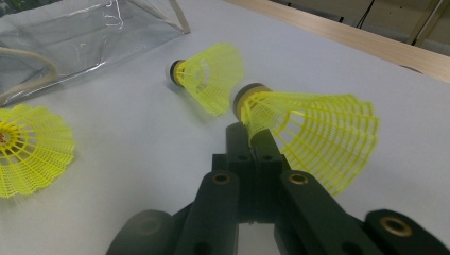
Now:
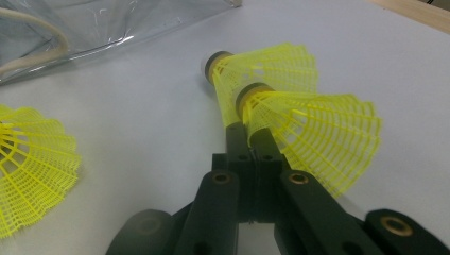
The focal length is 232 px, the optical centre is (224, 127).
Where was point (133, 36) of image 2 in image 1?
[106, 61]
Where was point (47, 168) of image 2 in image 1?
[51, 153]
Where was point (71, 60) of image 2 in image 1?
[58, 83]
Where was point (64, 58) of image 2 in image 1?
[53, 82]
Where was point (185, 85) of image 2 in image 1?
[147, 92]
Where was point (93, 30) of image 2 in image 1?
[75, 59]
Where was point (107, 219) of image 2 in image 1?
[96, 179]
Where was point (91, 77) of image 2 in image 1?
[77, 93]
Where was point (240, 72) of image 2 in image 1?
[183, 78]
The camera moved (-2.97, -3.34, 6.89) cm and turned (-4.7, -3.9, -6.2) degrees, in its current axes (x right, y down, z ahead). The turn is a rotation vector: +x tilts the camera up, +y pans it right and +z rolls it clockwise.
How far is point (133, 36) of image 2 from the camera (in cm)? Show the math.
Same point in image 1: (106, 61)
Lens distortion: small
Without the rotation = (106, 61) rotated by (4.7, 3.9, 6.2) degrees = (131, 31)
Parallax in y = 31 − 36 = -5 px, too small to triangulate
Depth ≈ 22.3 cm
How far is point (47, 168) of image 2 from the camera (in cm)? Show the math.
Same point in image 1: (51, 153)
Lens distortion: small
Without the rotation = (51, 153) rotated by (4.7, 3.9, 6.2) degrees = (74, 116)
Parallax in y = 116 − 168 = -52 px
Pixels from centre = 116 − 127 = -11 px
Depth = (focal length × move down − pixels from centre × move ahead) / parallax = (232 × (-3.34) − (-11) × 6.89) / (-52) = (-774.88 − (-75.79)) / (-52) = -699.09 / (-52) = 13.4 cm
